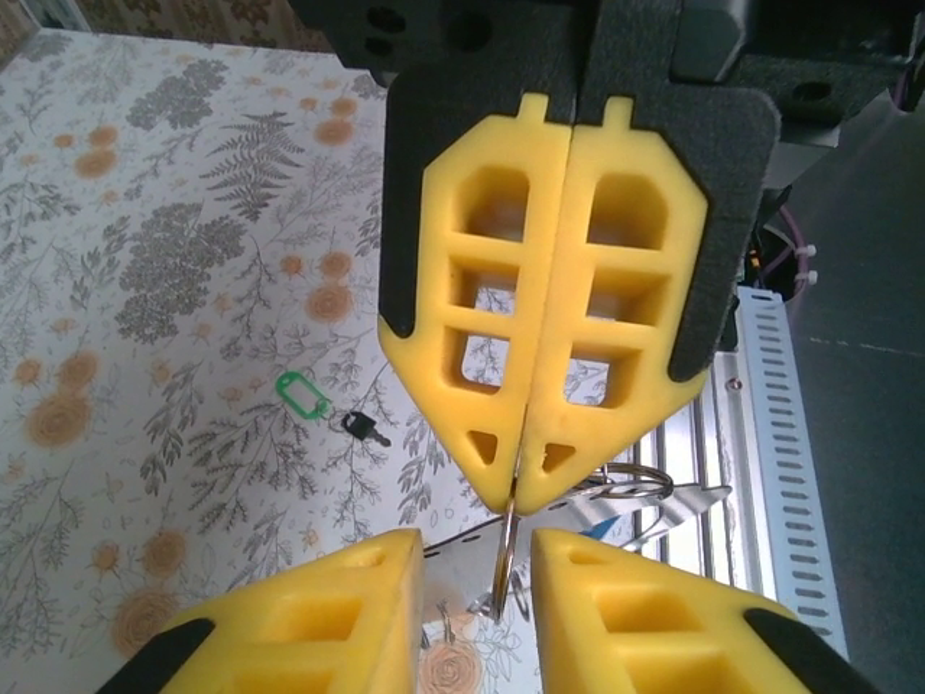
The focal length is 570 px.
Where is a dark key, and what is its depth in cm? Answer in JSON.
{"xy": [357, 425], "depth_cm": 42.1}
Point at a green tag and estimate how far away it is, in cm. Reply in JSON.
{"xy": [297, 391], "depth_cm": 43.7}
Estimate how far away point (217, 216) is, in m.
0.527
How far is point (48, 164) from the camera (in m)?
0.560
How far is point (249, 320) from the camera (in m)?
0.469
